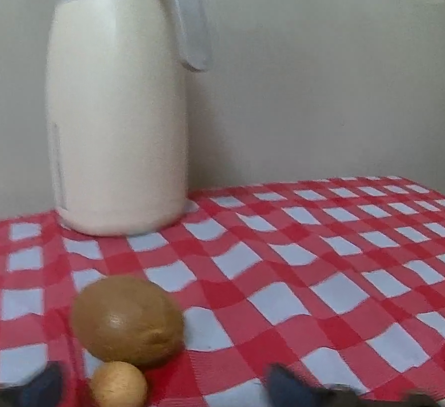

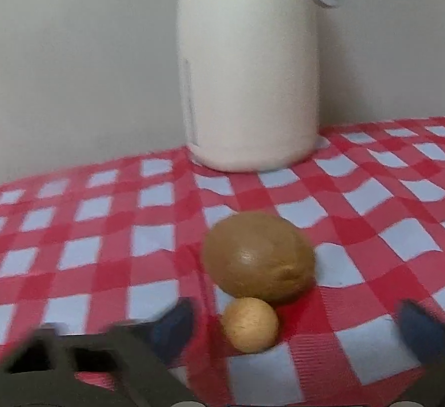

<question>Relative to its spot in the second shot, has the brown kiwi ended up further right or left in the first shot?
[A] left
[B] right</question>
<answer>A</answer>
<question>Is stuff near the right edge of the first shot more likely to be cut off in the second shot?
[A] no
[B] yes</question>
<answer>B</answer>
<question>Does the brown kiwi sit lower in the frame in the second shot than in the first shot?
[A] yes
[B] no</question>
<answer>B</answer>
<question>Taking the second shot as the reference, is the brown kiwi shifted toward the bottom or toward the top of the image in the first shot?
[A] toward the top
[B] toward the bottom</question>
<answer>B</answer>
